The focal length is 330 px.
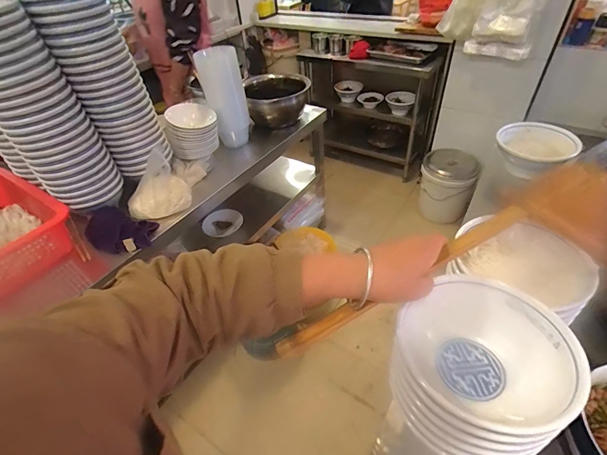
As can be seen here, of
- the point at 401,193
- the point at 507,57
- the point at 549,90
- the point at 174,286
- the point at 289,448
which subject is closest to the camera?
the point at 174,286

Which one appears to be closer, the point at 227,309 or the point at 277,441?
the point at 227,309

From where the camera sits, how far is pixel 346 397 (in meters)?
1.387

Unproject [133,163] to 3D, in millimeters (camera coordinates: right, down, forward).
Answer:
(-541, -202, 1054)

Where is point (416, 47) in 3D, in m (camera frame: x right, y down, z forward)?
(0.731, -1.164, 2.141)

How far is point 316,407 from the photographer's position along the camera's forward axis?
4.558ft

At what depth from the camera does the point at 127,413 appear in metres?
0.230

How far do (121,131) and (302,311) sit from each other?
0.921m

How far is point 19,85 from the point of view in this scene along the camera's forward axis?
725 mm

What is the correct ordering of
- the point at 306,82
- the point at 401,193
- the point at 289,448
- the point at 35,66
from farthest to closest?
the point at 401,193, the point at 306,82, the point at 289,448, the point at 35,66

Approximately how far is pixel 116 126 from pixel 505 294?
1059mm

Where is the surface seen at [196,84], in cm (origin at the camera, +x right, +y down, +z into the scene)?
(-54.2, -72.5, 167.6)

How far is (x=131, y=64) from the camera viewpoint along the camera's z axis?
0.959 m

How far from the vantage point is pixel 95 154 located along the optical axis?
93.0cm

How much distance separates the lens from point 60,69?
84.0cm

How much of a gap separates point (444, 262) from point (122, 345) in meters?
0.343

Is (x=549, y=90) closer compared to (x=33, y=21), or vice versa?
(x=33, y=21)

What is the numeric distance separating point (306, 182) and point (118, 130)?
99.7 cm

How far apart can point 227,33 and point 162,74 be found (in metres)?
0.880

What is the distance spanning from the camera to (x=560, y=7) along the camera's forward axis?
1413 millimetres

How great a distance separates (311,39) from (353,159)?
0.920 meters

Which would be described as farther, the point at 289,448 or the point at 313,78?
the point at 313,78

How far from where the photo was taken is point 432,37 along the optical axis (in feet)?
6.343
